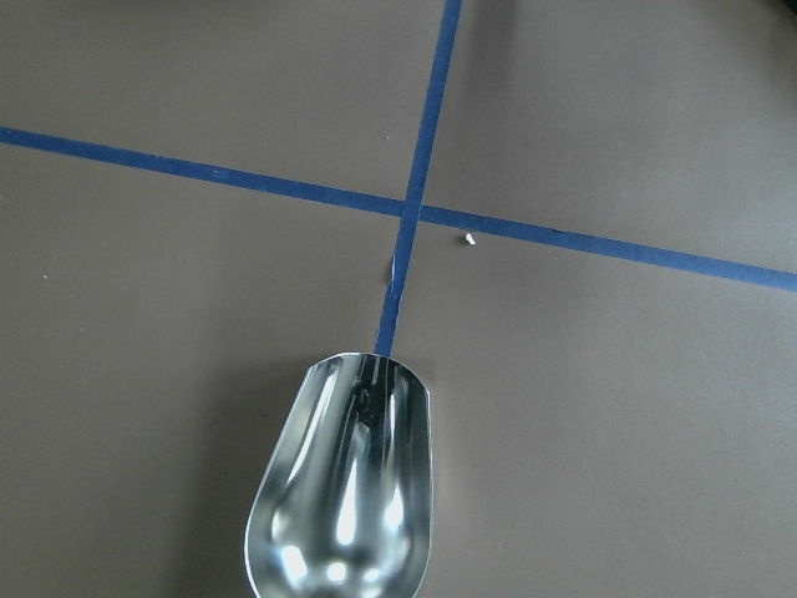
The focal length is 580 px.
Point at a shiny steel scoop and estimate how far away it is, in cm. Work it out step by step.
Position in the image: (339, 528)
Opposite edges: (264, 475), (430, 475)
Size in the image = 430 - 264 = 166 px
Real size ≈ 9.1 cm
Distance from the camera = focal length * real size / size in the image = 580 * 9.1 / 166 = 31.8 cm
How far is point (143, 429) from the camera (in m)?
0.350
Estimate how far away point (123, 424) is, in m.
0.351
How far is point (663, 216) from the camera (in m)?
0.343
